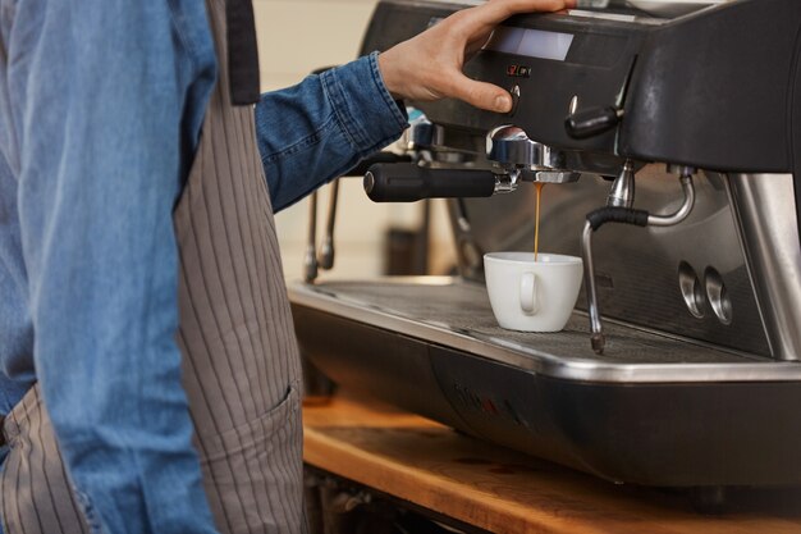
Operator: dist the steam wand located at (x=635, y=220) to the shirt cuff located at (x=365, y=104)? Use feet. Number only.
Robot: 1.2
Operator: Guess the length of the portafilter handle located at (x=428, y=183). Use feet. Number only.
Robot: 0.4
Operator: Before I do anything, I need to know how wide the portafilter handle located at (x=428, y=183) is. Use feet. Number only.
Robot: 0.1
